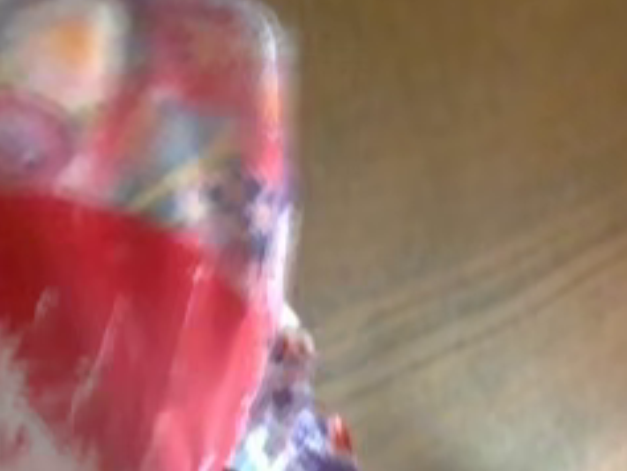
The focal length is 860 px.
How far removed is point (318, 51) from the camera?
274 mm

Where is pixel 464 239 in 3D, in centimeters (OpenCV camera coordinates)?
(5.0, 0.1, 30.2)

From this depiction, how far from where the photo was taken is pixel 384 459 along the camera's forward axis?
0.283 meters

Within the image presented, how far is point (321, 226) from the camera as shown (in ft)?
0.893

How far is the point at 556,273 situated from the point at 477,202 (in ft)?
0.145

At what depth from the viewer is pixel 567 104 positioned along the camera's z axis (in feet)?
1.079

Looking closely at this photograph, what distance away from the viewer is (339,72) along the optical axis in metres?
0.278

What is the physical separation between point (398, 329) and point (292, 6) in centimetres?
10.9

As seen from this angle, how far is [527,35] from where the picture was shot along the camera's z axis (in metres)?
0.320

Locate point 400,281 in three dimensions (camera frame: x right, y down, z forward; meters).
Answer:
(0.027, 0.015, 0.288)

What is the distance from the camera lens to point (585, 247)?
13.06 inches

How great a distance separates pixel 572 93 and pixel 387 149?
0.287 feet

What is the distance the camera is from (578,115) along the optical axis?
0.332m

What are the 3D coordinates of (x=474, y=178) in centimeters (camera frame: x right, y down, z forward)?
(5.4, -2.0, 30.5)

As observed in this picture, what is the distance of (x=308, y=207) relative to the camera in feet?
0.885
